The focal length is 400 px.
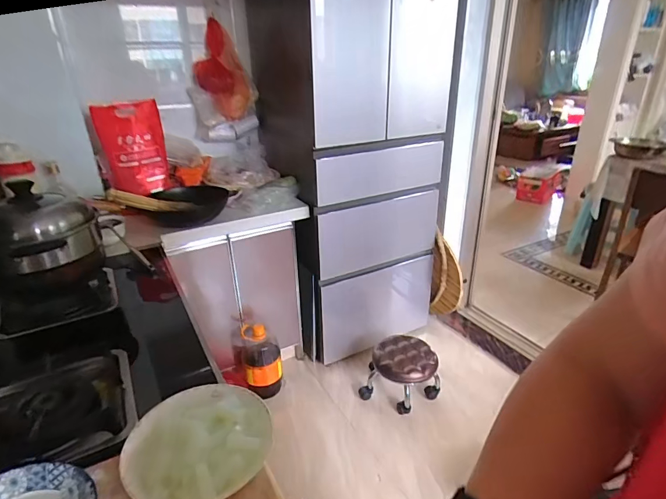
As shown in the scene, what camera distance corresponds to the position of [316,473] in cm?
140.5

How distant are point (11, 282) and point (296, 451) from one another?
105.7 cm

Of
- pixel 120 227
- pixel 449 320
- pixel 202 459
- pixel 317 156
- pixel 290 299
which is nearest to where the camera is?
pixel 202 459

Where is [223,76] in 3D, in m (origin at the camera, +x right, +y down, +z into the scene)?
(-0.522, -0.828, 1.912)

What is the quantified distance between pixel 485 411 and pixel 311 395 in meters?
0.722

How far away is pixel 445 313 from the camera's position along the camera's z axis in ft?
7.056

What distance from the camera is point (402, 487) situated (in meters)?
1.366

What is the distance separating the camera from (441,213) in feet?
6.679

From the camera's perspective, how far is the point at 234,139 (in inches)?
78.18

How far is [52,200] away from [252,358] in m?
1.092

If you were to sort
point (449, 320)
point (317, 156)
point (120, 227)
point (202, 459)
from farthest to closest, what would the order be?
point (449, 320) → point (317, 156) → point (120, 227) → point (202, 459)

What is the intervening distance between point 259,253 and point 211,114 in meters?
0.747

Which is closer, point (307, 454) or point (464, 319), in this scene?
point (307, 454)

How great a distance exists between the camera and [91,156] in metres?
1.552

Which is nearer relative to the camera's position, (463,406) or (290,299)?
(463,406)

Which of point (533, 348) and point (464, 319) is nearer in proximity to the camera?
point (533, 348)

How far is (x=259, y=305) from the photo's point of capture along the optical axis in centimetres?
179.6

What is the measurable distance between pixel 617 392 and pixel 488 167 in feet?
6.274

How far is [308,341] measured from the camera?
1.977 metres

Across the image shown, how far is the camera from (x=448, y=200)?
1959 millimetres

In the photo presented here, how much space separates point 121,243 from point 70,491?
0.932 metres

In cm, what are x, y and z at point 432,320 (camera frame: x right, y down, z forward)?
(54.4, 38.5, 217.8)

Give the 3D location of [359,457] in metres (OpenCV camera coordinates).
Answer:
(0.098, 0.773, 1.485)
